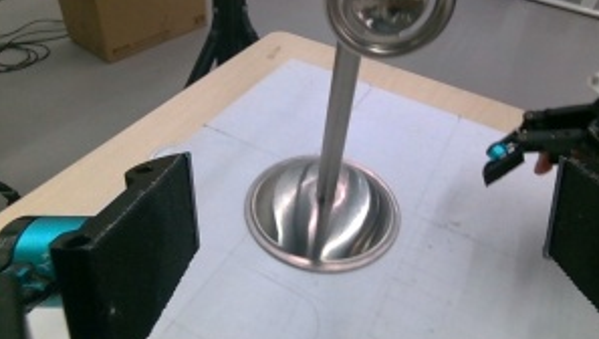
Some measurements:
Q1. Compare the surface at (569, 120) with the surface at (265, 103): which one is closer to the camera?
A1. the surface at (569, 120)

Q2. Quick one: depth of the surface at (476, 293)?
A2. 36.5 cm

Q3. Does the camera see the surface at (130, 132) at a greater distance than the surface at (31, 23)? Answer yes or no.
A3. no

